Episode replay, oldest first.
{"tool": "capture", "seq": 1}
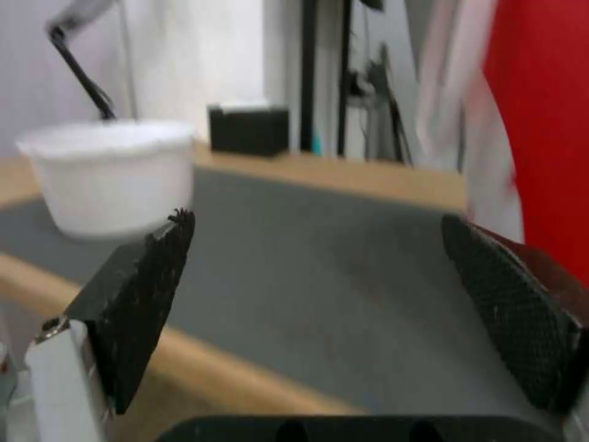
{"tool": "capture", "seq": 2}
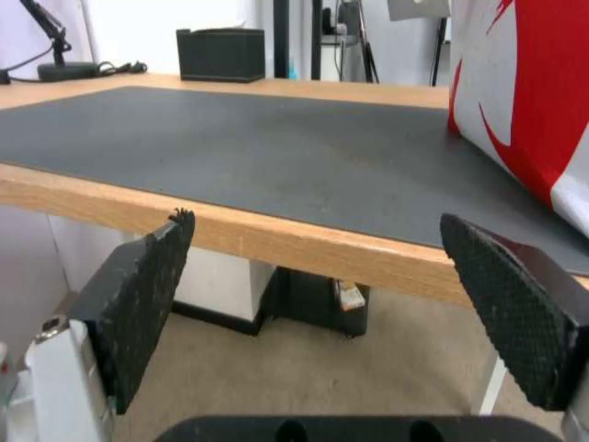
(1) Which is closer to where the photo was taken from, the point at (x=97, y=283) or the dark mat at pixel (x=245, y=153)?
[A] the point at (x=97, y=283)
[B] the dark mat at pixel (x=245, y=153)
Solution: [A] the point at (x=97, y=283)
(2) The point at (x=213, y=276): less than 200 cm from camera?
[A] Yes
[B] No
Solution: [A] Yes
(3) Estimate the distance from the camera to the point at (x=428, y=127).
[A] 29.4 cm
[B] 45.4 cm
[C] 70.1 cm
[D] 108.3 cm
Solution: [B] 45.4 cm
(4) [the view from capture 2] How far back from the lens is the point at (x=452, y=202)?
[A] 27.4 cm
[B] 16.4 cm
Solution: [A] 27.4 cm
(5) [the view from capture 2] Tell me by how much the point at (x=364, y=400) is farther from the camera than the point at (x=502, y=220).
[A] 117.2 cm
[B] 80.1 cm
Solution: [B] 80.1 cm
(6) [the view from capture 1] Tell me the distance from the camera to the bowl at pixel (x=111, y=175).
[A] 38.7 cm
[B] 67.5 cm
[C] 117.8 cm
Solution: [A] 38.7 cm
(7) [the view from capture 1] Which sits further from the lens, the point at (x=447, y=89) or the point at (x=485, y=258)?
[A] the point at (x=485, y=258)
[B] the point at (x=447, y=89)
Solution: [B] the point at (x=447, y=89)
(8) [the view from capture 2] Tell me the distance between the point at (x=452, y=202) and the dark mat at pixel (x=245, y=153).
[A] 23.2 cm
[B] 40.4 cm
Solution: [A] 23.2 cm
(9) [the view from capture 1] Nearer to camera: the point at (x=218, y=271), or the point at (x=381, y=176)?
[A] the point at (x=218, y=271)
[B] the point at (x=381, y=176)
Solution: [A] the point at (x=218, y=271)
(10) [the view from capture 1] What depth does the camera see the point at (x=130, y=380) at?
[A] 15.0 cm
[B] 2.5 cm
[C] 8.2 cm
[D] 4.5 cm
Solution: [C] 8.2 cm
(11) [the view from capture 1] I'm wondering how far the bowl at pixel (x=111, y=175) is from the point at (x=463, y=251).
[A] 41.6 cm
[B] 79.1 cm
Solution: [A] 41.6 cm
